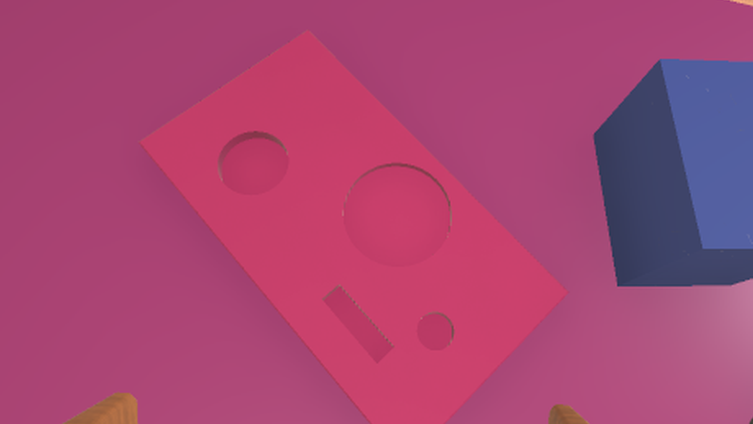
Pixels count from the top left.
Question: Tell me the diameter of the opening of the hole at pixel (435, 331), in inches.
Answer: 0.5 in

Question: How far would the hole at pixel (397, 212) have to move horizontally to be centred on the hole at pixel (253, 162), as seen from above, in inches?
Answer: 2.2 in

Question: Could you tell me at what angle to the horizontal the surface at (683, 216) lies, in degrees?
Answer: 90 deg

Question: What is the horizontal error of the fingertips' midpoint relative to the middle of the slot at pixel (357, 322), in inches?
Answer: 1.2 in

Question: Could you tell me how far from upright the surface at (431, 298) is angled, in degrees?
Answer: 90 deg

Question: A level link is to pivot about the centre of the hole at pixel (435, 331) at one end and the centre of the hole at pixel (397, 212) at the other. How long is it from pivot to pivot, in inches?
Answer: 1.7 in

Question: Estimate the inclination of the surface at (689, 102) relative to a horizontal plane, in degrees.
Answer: 0 deg

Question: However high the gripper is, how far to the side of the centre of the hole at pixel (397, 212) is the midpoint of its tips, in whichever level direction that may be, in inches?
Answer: 2.7 in

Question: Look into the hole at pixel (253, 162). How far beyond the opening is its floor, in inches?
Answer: 0.2 in

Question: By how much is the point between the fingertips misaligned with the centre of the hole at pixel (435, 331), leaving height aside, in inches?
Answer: 1.5 in

